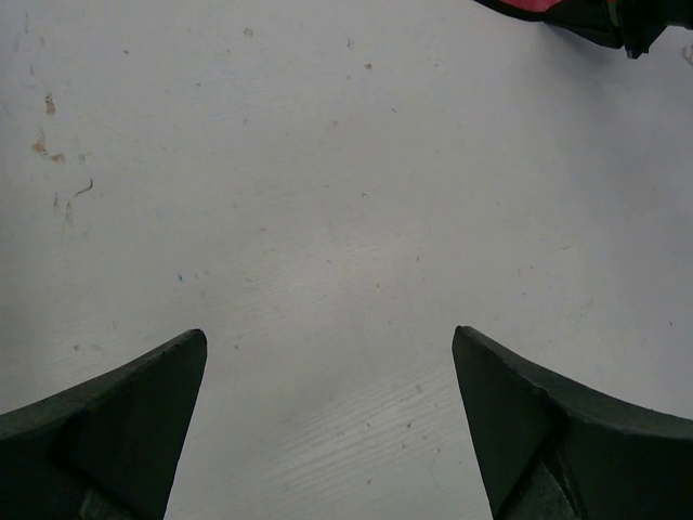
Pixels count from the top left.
Relative to the camera, the spot at pixel [417, 314] sits at a depth of 35 cm.
The distance separating the spot at pixel [446, 391] and the spot at pixel [128, 367] is roughly 28 cm.
Relative to the camera, the spot at pixel [128, 367] sits at a depth of 10 cm.
Between the spot at pixel [61, 348] and the spot at pixel [622, 262], the object deeper in the scene is the spot at pixel [622, 262].
The distance of the spot at pixel [570, 56] from the spot at pixel [417, 314] is about 35 cm.
Measured from the camera, the farther of the spot at pixel [446, 391] and the spot at pixel [570, 56] is the spot at pixel [570, 56].
The camera depth at the spot at pixel [64, 130] is 30 cm.
The direct distance between the spot at pixel [64, 130] and the spot at pixel [622, 262] works out to 50 cm.
